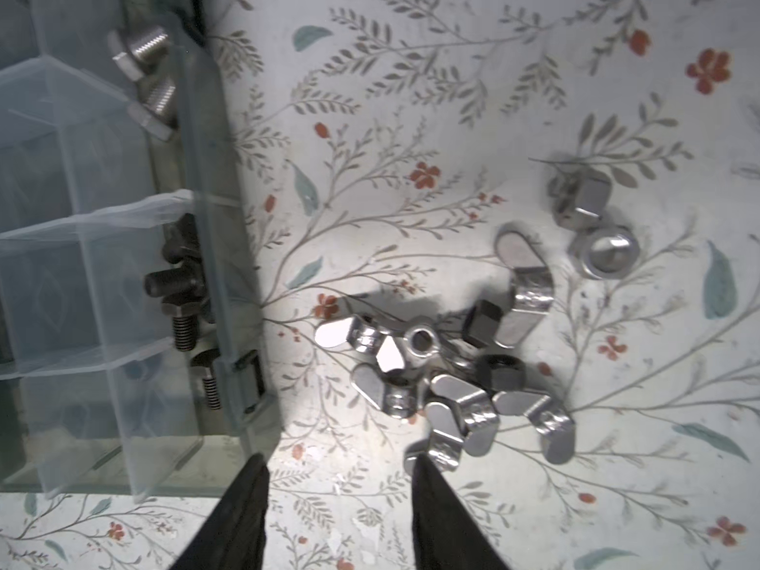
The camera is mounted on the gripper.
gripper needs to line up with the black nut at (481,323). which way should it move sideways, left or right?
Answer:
right
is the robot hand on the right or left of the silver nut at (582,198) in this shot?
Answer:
left
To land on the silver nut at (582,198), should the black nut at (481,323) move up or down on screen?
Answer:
up
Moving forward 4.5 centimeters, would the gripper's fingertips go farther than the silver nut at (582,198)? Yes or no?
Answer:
no
